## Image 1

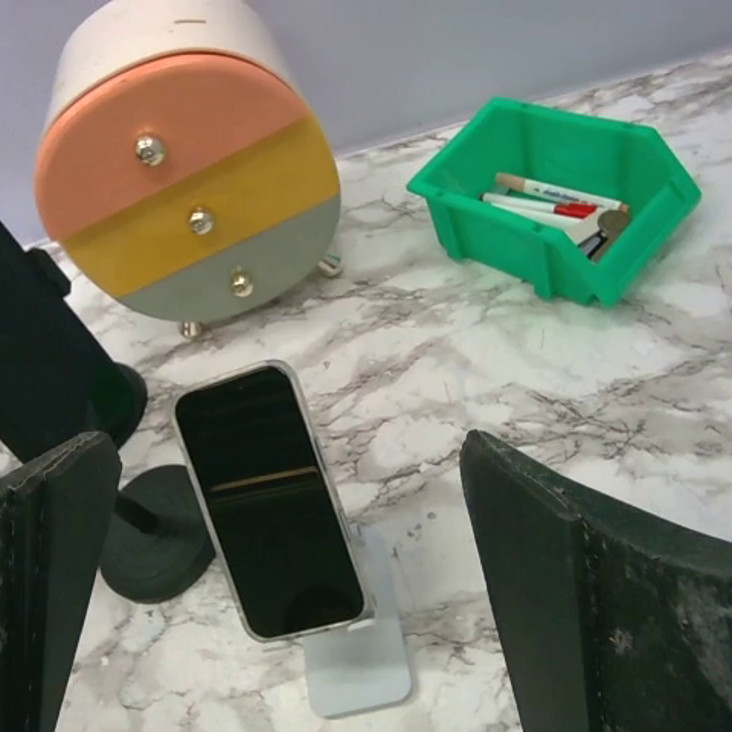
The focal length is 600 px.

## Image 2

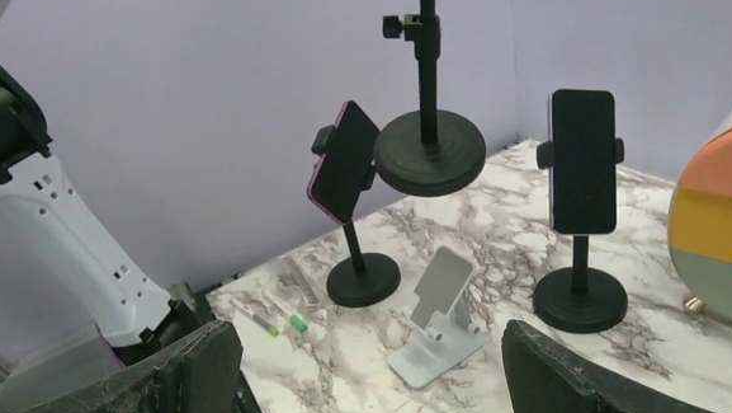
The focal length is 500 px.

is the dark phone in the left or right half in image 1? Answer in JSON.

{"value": "left"}

